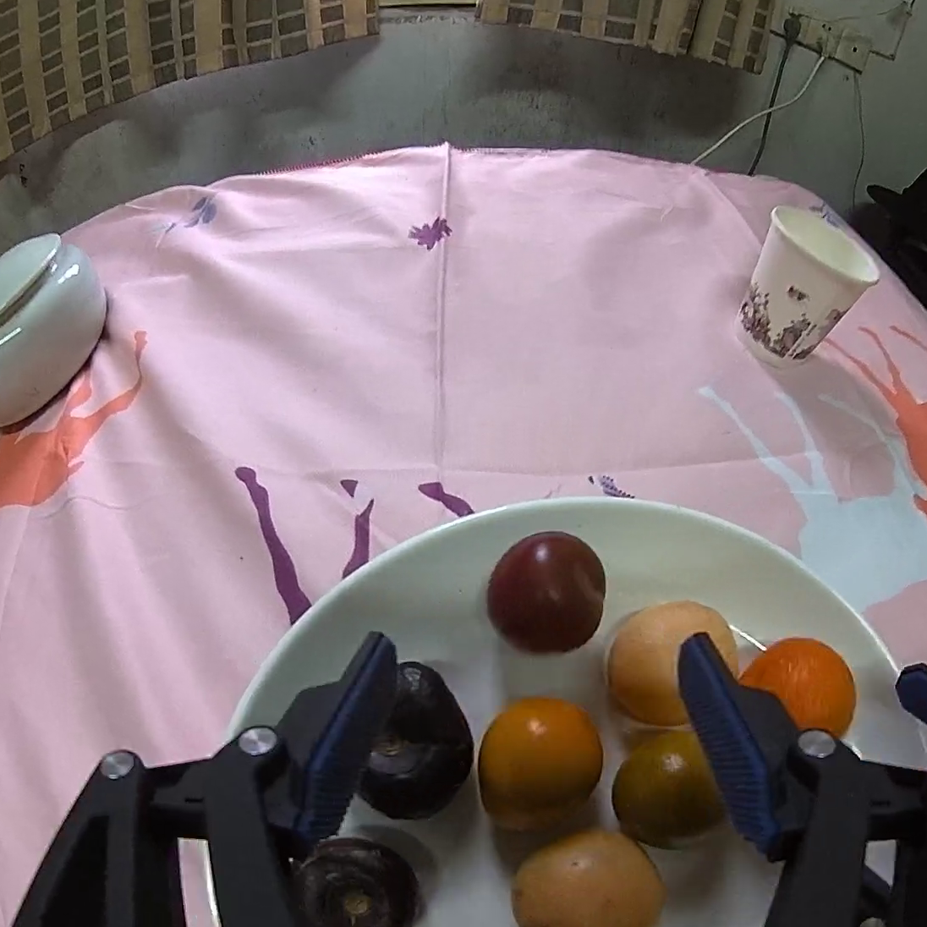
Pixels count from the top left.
Question: Reading the scene left to right like a line of text, which comes first, the paper cup or the dark red plum?
A: the paper cup
B: the dark red plum
Answer: B

Question: Suppose the paper cup were placed in the dark red plum's spot. Would it appear smaller in the camera image than it does now?
A: no
B: yes
Answer: A

Question: If the only one of the paper cup and the dark red plum left unmoved is the one nearest the lens, is the paper cup left unmoved?
A: yes
B: no
Answer: B

Question: Coming at the orange at [803, 688] from the side opposite the dark red plum: is that the right or left in the camera image?
A: right
B: left
Answer: A

